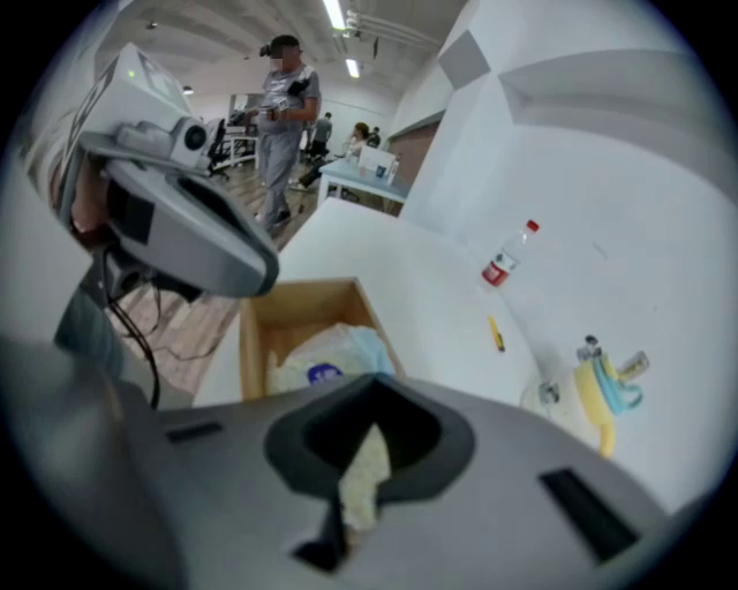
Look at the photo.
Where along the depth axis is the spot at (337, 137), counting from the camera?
About 4047 mm
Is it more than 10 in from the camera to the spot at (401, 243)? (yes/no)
Yes
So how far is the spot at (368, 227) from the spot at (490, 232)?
About 470 mm
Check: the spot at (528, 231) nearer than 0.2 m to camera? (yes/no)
No
